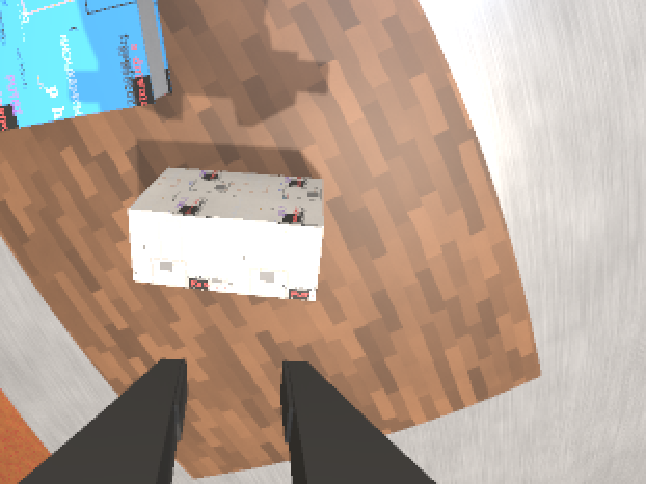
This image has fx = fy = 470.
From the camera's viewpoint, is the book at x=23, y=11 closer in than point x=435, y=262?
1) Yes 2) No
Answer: 1
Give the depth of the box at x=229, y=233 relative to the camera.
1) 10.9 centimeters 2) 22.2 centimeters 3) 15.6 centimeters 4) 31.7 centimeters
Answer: 2
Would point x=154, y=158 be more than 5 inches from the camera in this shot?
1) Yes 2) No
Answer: 1
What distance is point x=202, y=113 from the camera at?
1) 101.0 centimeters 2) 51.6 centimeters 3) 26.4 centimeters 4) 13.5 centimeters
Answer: 3
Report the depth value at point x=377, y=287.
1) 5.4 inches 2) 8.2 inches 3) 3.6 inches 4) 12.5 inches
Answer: 4
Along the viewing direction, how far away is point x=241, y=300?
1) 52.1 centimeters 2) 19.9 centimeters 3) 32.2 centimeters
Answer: 3
